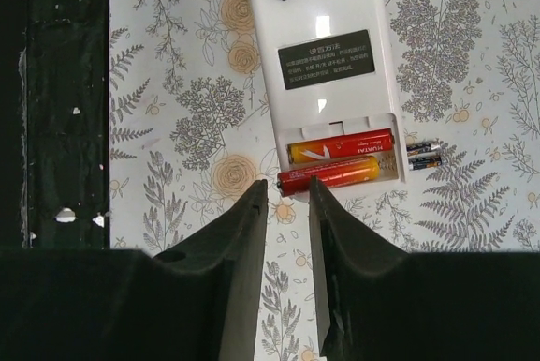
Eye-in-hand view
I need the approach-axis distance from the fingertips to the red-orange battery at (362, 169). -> 0.7 centimeters ahead.
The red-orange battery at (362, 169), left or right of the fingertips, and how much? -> 3.1 centimeters to the right, more or less.
